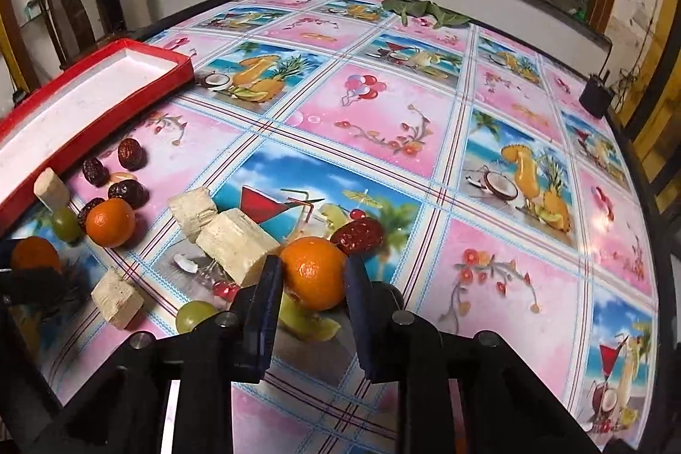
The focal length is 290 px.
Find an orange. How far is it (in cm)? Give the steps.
Location: (313, 261)
Endpoints: (313, 236), (313, 310)
Size in pixels = 310 - 236 = 74 px
Physical size ≈ 3.5 cm
Distance = focal length × physical size / size in pixels = 290 × 3.5 / 74 = 13.7 cm
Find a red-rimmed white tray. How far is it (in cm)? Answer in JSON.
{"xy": [121, 78], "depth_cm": 29.0}
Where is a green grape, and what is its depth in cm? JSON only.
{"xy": [192, 313], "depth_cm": 11.6}
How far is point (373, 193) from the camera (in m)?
0.189
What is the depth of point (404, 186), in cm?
19.3
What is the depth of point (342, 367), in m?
0.121
